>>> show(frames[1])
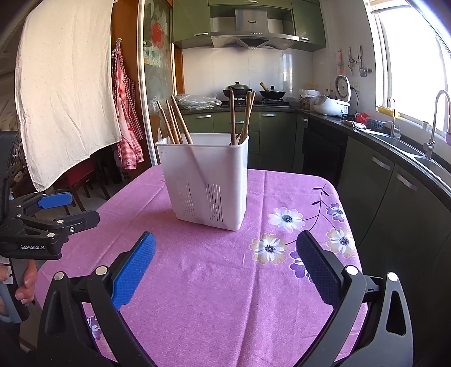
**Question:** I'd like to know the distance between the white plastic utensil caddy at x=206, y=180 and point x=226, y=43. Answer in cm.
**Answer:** I get 209.7 cm.

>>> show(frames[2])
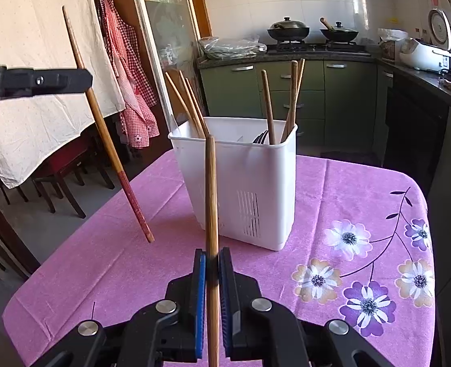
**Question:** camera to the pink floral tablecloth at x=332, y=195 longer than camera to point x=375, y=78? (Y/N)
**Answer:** N.

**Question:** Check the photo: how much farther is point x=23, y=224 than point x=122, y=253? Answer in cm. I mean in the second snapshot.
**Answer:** Looks like 138.5 cm.

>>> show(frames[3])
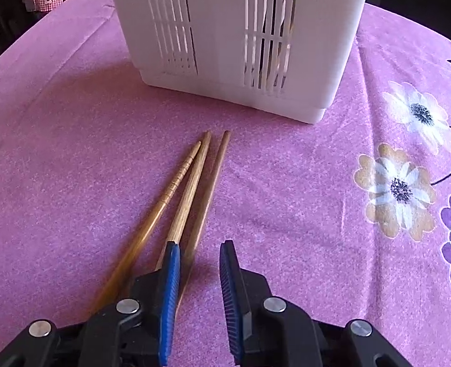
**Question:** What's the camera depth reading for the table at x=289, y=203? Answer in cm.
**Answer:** The camera is 14.7 cm from the table at x=289, y=203.

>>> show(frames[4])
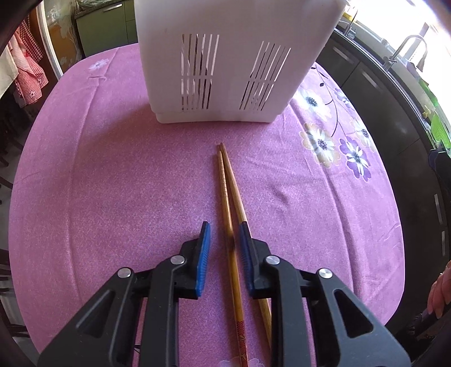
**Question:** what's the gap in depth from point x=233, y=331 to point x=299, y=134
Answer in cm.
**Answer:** Close to 8.4 cm.

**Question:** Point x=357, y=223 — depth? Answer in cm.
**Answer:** Approximately 15.6 cm.

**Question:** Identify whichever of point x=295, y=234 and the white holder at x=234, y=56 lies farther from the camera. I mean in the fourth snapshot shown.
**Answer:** Point x=295, y=234 is further away.

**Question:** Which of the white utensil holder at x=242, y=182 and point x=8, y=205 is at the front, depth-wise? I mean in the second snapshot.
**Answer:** The white utensil holder at x=242, y=182 is closer to the camera.

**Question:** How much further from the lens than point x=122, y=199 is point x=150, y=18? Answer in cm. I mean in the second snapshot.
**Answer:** I'd say 61.3 cm.

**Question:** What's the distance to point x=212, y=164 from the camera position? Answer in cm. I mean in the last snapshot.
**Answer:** Approximately 15.3 cm.

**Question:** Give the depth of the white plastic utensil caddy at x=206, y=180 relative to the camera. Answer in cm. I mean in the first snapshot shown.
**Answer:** Its depth is about 26.2 cm.

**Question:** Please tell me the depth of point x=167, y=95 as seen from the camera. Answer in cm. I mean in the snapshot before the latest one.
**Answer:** I'd say 19.0 cm.

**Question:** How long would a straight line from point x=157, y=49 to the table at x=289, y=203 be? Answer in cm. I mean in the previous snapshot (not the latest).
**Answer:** Somewhere around 12.1 cm.

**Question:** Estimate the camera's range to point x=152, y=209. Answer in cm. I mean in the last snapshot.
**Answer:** Maybe 12.9 cm.

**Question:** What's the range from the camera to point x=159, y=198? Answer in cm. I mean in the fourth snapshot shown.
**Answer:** I'd estimate 13.4 cm.

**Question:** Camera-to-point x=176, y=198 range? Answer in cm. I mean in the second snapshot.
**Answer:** Looks like 45.4 cm.

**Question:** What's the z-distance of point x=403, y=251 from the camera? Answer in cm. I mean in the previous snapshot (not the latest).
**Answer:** I'd say 13.2 cm.

